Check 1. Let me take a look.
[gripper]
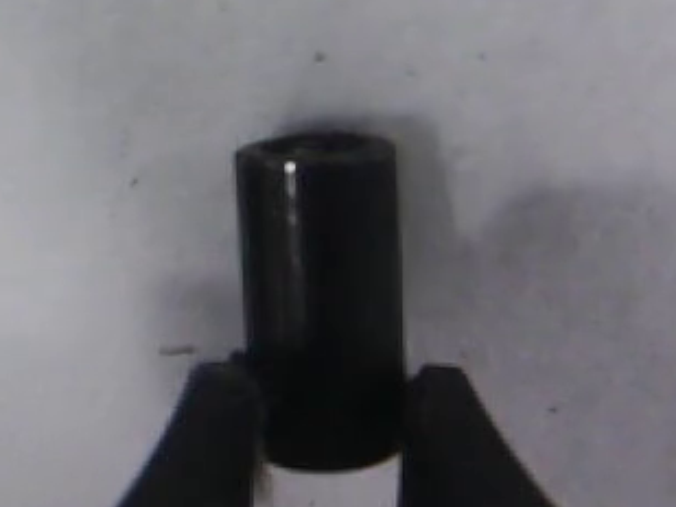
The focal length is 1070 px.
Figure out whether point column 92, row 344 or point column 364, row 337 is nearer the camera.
point column 364, row 337
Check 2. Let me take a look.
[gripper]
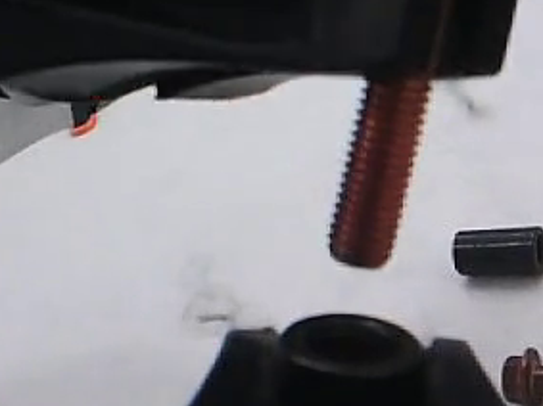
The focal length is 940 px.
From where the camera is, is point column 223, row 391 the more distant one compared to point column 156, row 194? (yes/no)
No
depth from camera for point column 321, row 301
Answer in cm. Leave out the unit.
39.3
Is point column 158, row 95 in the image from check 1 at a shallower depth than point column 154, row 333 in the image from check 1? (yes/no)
Yes
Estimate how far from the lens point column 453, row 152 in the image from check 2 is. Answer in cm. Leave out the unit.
42.9
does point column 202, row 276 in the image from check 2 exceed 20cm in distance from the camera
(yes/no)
Yes
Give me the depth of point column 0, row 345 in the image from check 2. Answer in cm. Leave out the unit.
48.0
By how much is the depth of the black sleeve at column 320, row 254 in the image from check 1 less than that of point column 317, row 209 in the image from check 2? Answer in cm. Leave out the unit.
33.3
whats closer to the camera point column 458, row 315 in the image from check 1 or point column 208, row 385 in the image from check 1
point column 208, row 385 in the image from check 1
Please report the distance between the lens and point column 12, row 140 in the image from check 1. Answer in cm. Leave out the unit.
12.6
